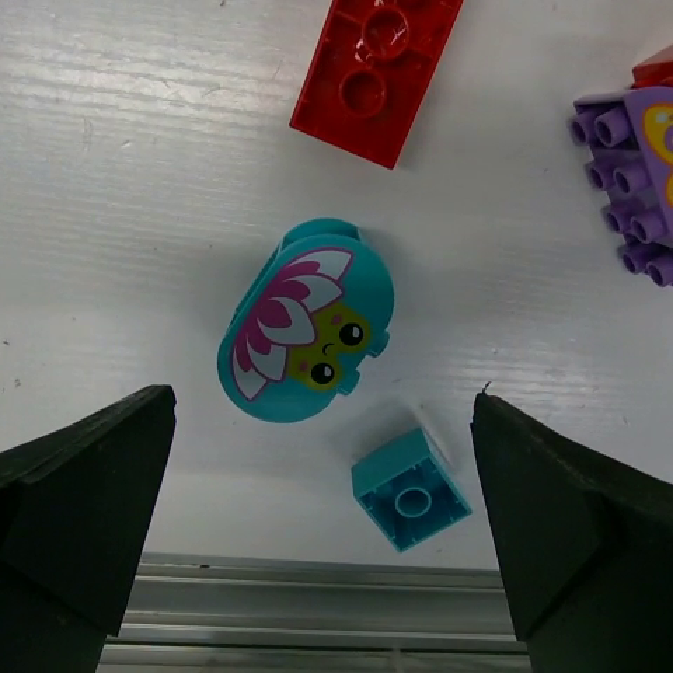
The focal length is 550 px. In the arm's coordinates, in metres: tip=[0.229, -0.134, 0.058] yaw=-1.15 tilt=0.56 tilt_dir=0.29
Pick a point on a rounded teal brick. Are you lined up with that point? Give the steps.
Rounded teal brick: pixel (304, 341)
Where the gripper would land: (317, 378)
Offset right in the image ≈ -0.004 m
Offset up in the image ≈ 0.011 m
Image right, in the arm's axes = (cos(yaw), sin(yaw)) = (cos(-1.15), sin(-1.15)) = (0.408, -0.913)
Image up, in the arm's axes = (-sin(yaw), cos(yaw)) = (0.913, 0.408)
Move = offset right * image right + offset up * image up = -0.004 * (0.408, -0.913) + 0.011 * (0.913, 0.408) = (0.008, 0.008) m
Target = tip + move = (0.229, -0.134) + (0.008, 0.008) = (0.237, -0.126) m
Distance to move = sqrt(0.008^2 + 0.008^2) = 0.011 m
Lined up (within 0.02 m)? 0.011 < 0.02, so yes
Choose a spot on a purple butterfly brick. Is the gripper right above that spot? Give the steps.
Purple butterfly brick: pixel (658, 187)
Where the gripper would land: (317, 378)
Offset right in the image ≈ 0.095 m
Offset up in the image ≈ 0.056 m
Image right, in the arm's axes = (cos(yaw), sin(yaw)) = (cos(-1.15), sin(-1.15)) = (0.408, -0.913)
Image up, in the arm's axes = (-sin(yaw), cos(yaw)) = (0.913, 0.408)
Move = offset right * image right + offset up * image up = 0.095 * (0.408, -0.913) + 0.056 * (0.913, 0.408) = (0.090, -0.064) m
Target = tip + move = (0.229, -0.134) + (0.090, -0.064) = (0.319, -0.198) m
Distance to move = sqrt(0.090^2 + (-0.064)^2) = 0.110 m
Lined up (within 0.02 m)? 0.110 >= 0.02, so no
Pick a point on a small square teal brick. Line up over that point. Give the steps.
Small square teal brick: pixel (411, 490)
Where the gripper would land: (317, 378)
Offset right in the image ≈ 0.033 m
Offset up in the image ≈ -0.048 m
Image right, in the arm's axes = (cos(yaw), sin(yaw)) = (cos(-1.15), sin(-1.15)) = (0.408, -0.913)
Image up, in the arm's axes = (-sin(yaw), cos(yaw)) = (0.913, 0.408)
Move = offset right * image right + offset up * image up = 0.033 * (0.408, -0.913) + (-0.048) * (0.913, 0.408) = (-0.030, -0.050) m
Target = tip + move = (0.229, -0.134) + (-0.030, -0.050) = (0.199, -0.184) m
Distance to move = sqrt((-0.030)^2 + (-0.050)^2) = 0.058 m
Lined up to begin with (within 0.02 m)? 0.058 >= 0.02, so no
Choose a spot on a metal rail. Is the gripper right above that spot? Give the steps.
Metal rail: pixel (313, 617)
Where the gripper would land: (317, 378)
Offset right in the image ≈ -0.002 m
Offset up in the image ≈ -0.144 m
Image right, in the arm's axes = (cos(yaw), sin(yaw)) = (cos(-1.15), sin(-1.15)) = (0.408, -0.913)
Image up, in the arm's axes = (-sin(yaw), cos(yaw)) = (0.913, 0.408)
Move = offset right * image right + offset up * image up = -0.002 * (0.408, -0.913) + (-0.144) * (0.913, 0.408) = (-0.132, -0.057) m
Target = tip + move = (0.229, -0.134) + (-0.132, -0.057) = (0.097, -0.191) m
Distance to move = sqrt((-0.132)^2 + (-0.057)^2) = 0.144 m
Lined up (within 0.02 m)? 0.144 >= 0.02, so no
